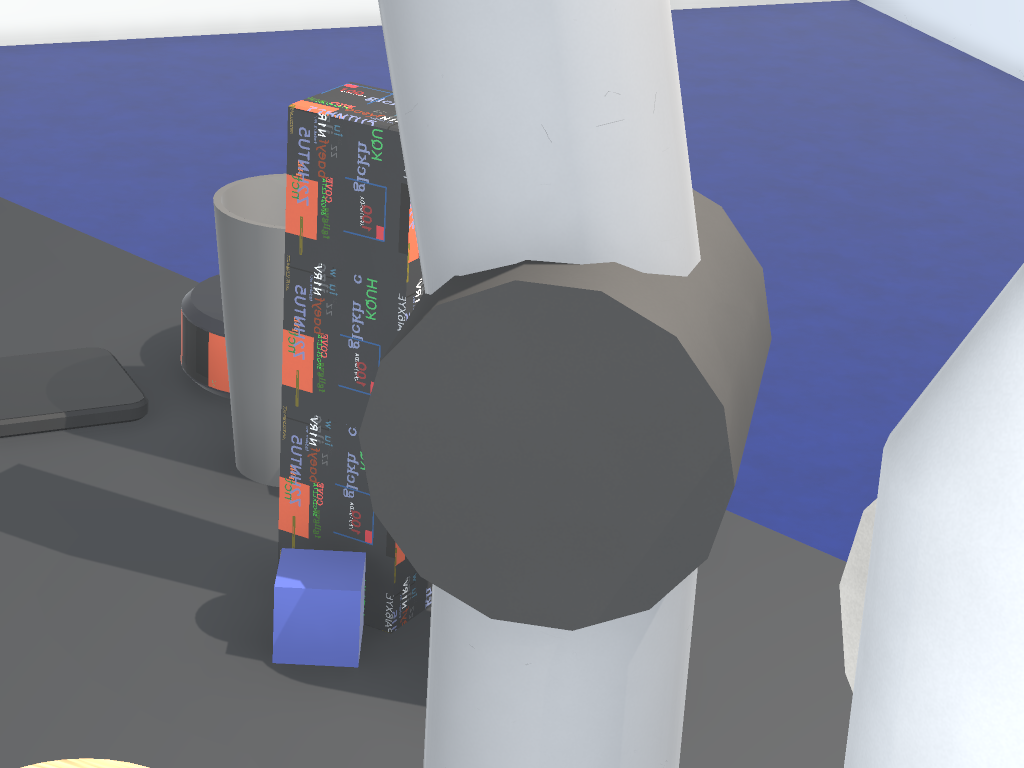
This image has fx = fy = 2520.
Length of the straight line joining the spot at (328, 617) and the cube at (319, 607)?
roughly 0.5 cm

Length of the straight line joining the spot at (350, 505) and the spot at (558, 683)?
roughly 26.1 cm

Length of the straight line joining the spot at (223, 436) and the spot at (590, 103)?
roughly 49.2 cm

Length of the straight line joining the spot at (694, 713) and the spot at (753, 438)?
roughly 200.0 cm

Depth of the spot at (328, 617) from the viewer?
roughly 87.1 cm

